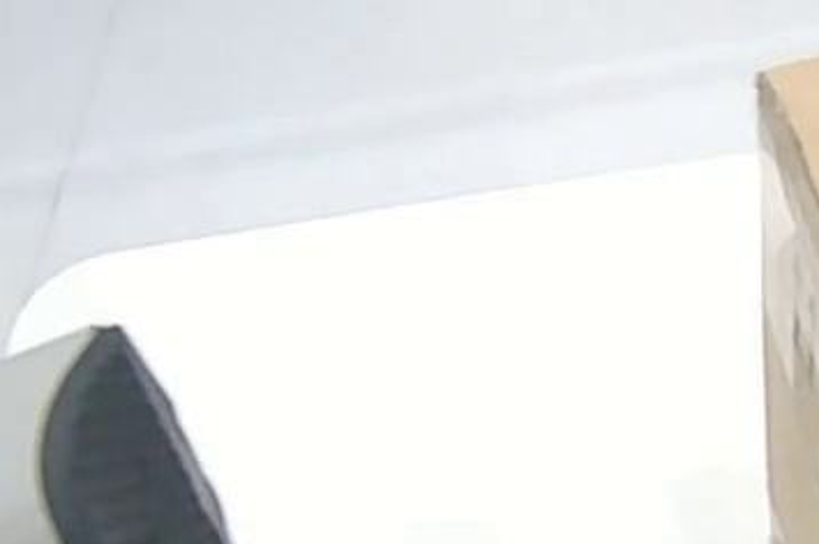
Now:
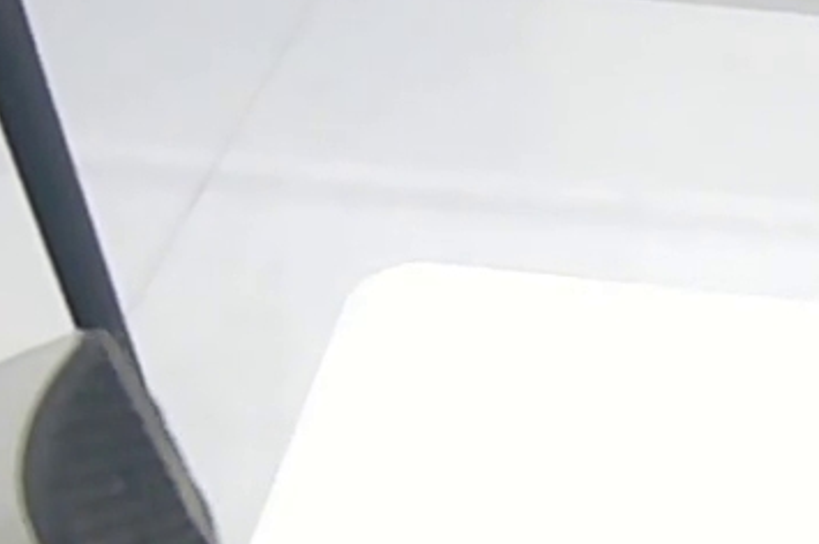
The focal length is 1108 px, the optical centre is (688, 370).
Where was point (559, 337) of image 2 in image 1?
[260, 302]
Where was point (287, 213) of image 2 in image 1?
[156, 199]
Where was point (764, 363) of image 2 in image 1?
[490, 271]
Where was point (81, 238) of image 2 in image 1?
out of view
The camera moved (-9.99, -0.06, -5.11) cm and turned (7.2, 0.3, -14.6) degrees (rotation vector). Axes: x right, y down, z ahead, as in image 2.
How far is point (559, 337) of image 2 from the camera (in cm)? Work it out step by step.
In image 1: (260, 302)
Lens distortion: small
With the camera's turn undone = (260, 302) rotated by (-7.2, -0.3, 14.6) degrees = (269, 334)
Disparity in x = 269 − 559 = -290 px
Pixels from centre = 269 − 688 = -419 px
Depth = (focal length × move right − pixels from centre × move ahead) ÷ disparity = (1108 × (-9.99) − (-419) × (-5.11)) ÷ (-290) = (-11068.92 − 2141.09) ÷ (-290) = -13210.01 ÷ (-290) = 45.6 cm
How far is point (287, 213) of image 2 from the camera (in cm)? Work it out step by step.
In image 1: (156, 199)
Lens distortion: too large to triangulate
Depth ≈ 152.6 cm
